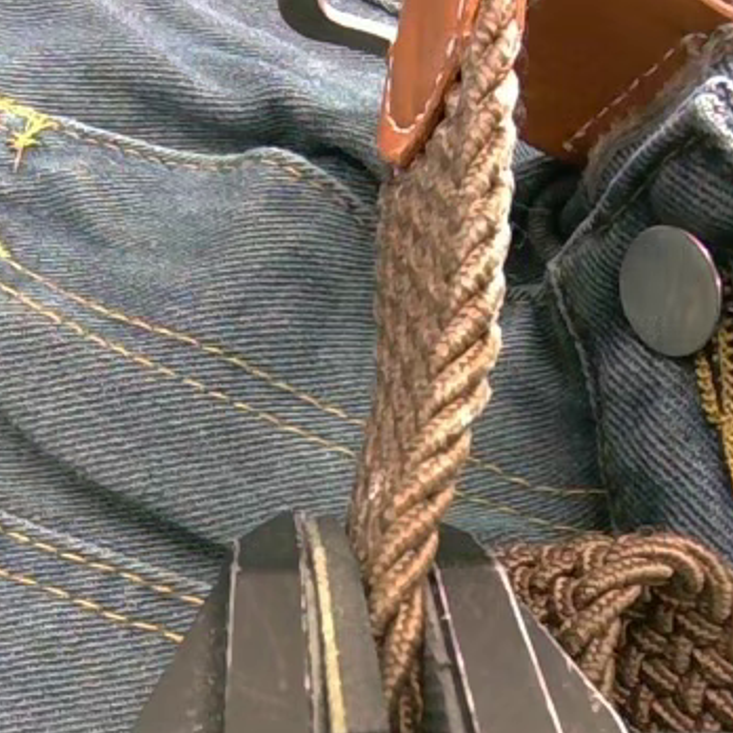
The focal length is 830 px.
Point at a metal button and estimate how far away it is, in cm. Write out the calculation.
Position in the image: (675, 293)
Edges: (669, 226), (669, 357)
Apparent size = 357 − 226 = 131 px
Actual size ≈ 1.7 cm
Distance = focal length × actual size ÷ apparent size = 830 × 1.7 ÷ 131 = 10.8 cm
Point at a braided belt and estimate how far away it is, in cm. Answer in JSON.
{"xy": [443, 338], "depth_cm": 7.2}
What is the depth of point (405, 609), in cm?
7.1
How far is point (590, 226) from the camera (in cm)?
11.7
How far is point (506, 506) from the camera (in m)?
0.118
